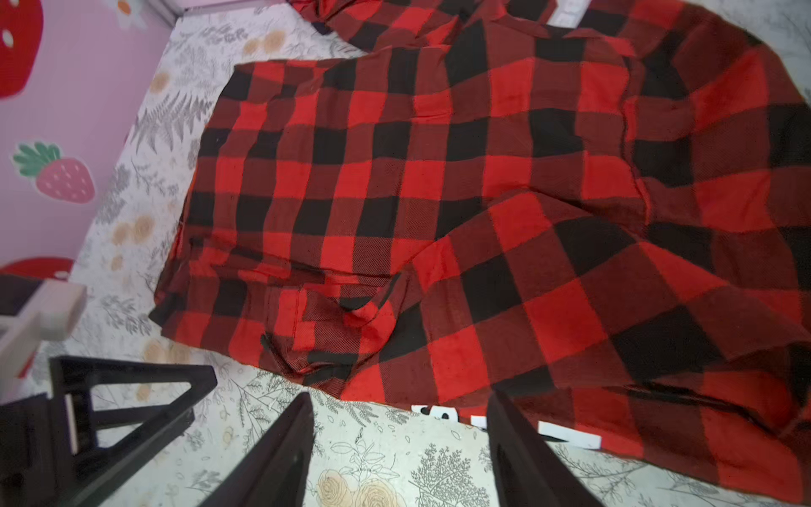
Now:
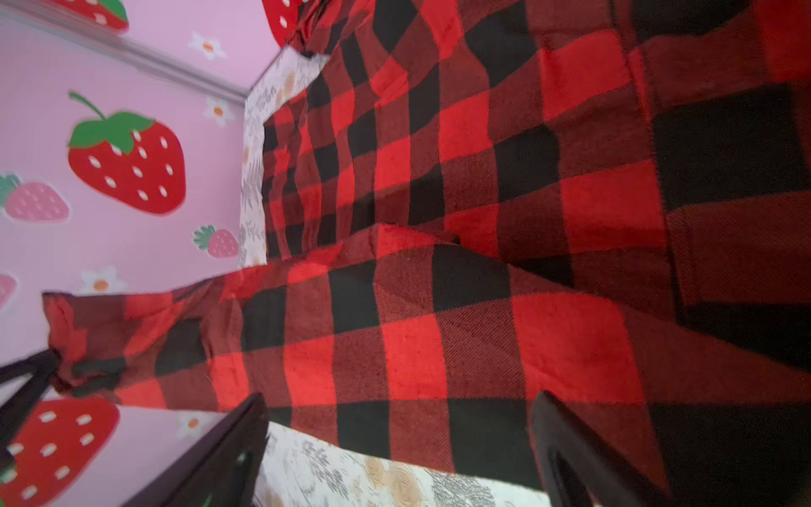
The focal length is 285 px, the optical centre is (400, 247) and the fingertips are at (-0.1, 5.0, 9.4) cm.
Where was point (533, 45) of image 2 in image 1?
[581, 145]
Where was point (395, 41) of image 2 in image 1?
[459, 80]
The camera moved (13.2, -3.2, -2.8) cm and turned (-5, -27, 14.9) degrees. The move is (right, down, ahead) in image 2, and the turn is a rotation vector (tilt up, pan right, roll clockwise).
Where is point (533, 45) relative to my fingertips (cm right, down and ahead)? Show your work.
In image 1: (581, 145)
Lens distortion: small
Without the rotation = (581, 145) rotated by (5, 27, -14.9) degrees = (830, -59)
Disparity in x = 830 - 533 = 297 px
Pixels from centre = 830 - 400 = 430 px
Depth = (focal length * move right - pixels from centre * move ahead) / disparity = (285 * 13.2 - 430 * (-2.8)) / 297 = (3762 - (-1204)) / 297 = 4966 / 297 = 16.7 cm
Right of the camera ~ 7.8 cm
Down from the camera ~ -11.1 cm
Offset = (right, down, depth) - fingertips = (7.8, -11.1, 16.7) - (-0.1, 5.0, 9.4) = (7.9, -16.1, 7.3) cm
Between the fingers? no
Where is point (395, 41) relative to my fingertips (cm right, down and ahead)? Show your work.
In image 1: (459, 80)
Lens distortion: small
Without the rotation = (459, 80) rotated by (5, 27, -14.9) degrees = (568, -29)
Disparity in x = 568 - 395 = 173 px
Pixels from centre = 568 - 400 = 168 px
Depth = (focal length * move right - pixels from centre * move ahead) / disparity = (285 * 13.2 - 168 * (-2.8)) / 173 = (3762 - (-470.4)) / 173 = 4232.4 / 173 = 24.5 cm
Right of the camera ~ -0.4 cm
Down from the camera ~ -16.6 cm
Offset = (right, down, depth) - fingertips = (-0.4, -16.6, 24.5) - (-0.1, 5.0, 9.4) = (-0.3, -21.6, 15.1) cm
Between the fingers? no
